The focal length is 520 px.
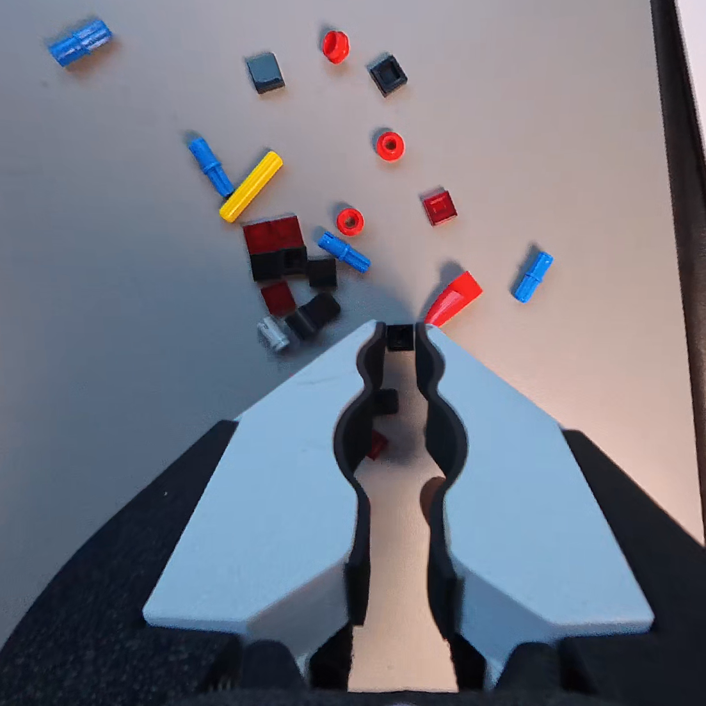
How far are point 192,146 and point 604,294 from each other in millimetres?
128

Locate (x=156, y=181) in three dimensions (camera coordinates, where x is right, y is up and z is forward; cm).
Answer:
(-5.3, 4.8, 15.5)

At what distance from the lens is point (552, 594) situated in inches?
2.46

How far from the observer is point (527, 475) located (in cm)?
8.1

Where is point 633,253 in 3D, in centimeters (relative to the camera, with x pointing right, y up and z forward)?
(8.9, 3.1, 15.5)

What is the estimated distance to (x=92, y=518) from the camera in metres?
0.164

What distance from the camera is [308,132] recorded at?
15.3cm

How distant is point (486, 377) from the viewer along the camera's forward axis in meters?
0.106

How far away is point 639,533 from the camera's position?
69 mm

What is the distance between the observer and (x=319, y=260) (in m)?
0.153

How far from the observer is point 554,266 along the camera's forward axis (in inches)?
6.12

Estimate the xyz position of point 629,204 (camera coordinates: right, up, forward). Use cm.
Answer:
(8.7, 4.6, 15.3)

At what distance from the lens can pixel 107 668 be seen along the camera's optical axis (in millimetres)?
60
